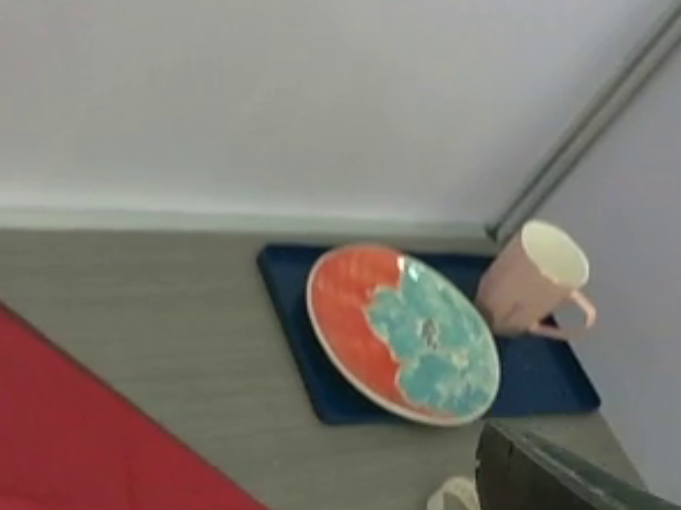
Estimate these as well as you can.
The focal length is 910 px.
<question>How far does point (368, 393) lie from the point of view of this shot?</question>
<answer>Around 81.7 cm</answer>
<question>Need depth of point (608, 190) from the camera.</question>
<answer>Around 106.3 cm</answer>
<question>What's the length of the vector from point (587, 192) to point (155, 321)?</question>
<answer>Around 54.7 cm</answer>
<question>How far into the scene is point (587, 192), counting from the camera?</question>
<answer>Around 108.5 cm</answer>
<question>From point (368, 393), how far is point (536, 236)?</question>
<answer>Around 27.5 cm</answer>
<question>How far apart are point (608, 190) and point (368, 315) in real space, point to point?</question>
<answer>Around 33.4 cm</answer>
